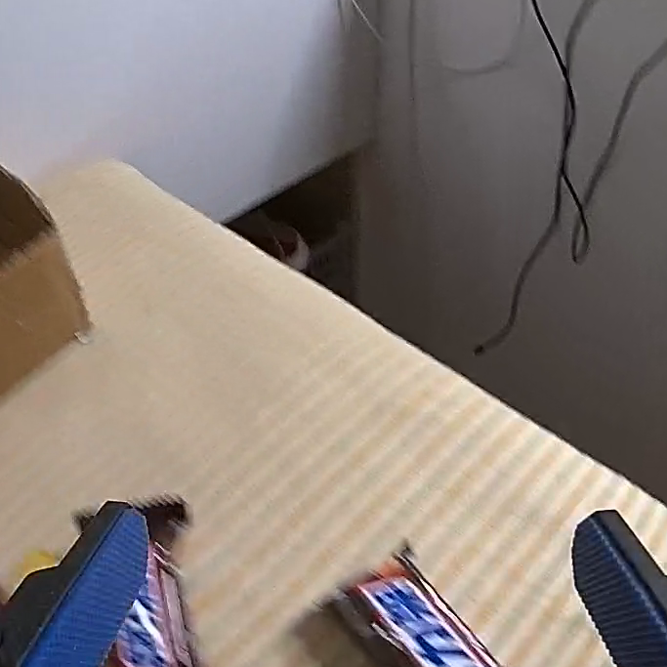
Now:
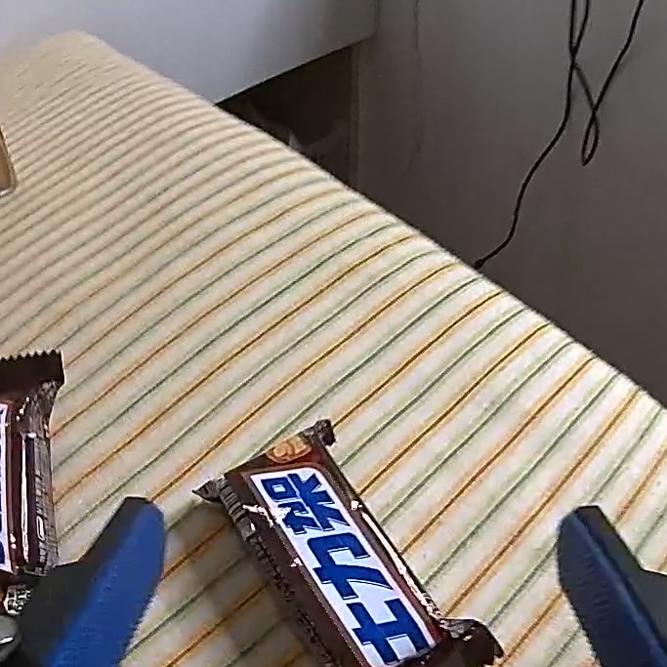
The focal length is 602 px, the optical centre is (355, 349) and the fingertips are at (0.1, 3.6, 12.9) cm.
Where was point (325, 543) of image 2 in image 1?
[422, 632]
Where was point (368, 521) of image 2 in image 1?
[449, 614]
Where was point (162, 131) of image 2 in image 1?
[219, 277]
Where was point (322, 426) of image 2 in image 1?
[405, 545]
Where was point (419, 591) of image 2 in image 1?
[490, 659]
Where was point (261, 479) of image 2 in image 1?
[367, 589]
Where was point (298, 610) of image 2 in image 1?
out of view
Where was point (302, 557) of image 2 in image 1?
[406, 643]
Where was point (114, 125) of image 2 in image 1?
[172, 269]
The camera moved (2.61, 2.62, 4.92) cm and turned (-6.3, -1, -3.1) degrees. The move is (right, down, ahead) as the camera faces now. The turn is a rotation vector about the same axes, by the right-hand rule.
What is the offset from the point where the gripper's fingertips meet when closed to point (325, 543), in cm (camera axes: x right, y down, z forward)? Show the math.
Match in image 1: (422, 632)
Lens distortion: too large to triangulate
Estimated depth ~ 12.7 cm
Right of the camera ~ -0.6 cm
Down from the camera ~ 4.3 cm
From the fingertips = (right, down, depth) - fingertips = (-0.6, 4.3, 12.7) - (0.1, 3.6, 12.9) = (-0.7, 0.7, -0.2) cm
Is that point where the fingertips would close? yes
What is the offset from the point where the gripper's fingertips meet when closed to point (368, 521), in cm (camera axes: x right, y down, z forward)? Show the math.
Match in image 1: (449, 614)
Lens distortion: too large to triangulate
Estimated depth ~ 13.2 cm
Right of the camera = (x - centre x) * depth / focal length = (368 - 355) * 13.2 / 602 = 0.3 cm
Down from the camera = (y - centre y) * depth / focal length = (521 - 349) * 13.2 / 602 = 3.8 cm
From the fingertips = (right, down, depth) - fingertips = (0.3, 3.8, 13.2) - (0.1, 3.6, 12.9) = (0.2, 0.2, 0.3) cm
Is that point where the fingertips would close? yes
